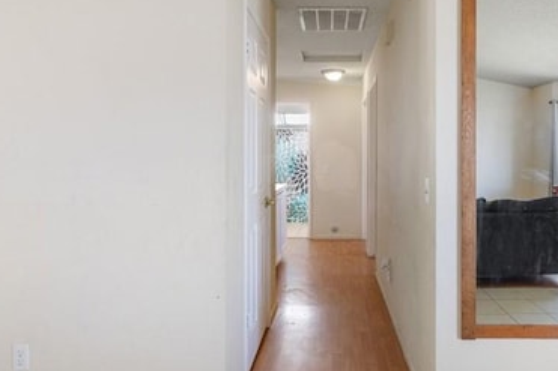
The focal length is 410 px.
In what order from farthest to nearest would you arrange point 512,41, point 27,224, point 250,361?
point 250,361
point 27,224
point 512,41

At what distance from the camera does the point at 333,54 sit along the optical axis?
4.50m

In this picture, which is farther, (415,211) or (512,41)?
(415,211)

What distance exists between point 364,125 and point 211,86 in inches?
170

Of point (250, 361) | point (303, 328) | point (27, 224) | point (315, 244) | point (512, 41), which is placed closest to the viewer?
point (512, 41)

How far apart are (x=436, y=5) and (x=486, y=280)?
1.26 metres

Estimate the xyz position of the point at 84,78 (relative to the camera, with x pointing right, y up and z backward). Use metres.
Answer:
(-0.83, 0.48, -1.94)

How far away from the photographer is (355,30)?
11.9 ft

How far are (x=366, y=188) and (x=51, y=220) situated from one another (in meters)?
4.60

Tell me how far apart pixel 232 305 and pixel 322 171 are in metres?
4.50

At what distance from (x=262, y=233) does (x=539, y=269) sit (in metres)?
1.67

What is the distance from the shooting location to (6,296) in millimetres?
2054

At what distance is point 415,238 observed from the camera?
2.18m

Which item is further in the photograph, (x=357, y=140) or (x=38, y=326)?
(x=357, y=140)

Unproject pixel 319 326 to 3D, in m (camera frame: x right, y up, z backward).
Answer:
(0.32, -1.03, -3.04)

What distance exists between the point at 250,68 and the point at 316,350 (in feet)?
5.90

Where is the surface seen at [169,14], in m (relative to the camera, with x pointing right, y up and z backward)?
(-0.47, 0.76, -1.86)

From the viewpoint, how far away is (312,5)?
3085 mm

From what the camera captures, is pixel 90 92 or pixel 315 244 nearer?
pixel 90 92

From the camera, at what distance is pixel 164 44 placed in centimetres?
187

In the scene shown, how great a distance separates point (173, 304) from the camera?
194 centimetres

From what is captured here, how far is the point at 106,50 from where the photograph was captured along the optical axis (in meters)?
1.91

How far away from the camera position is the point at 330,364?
8.17 feet
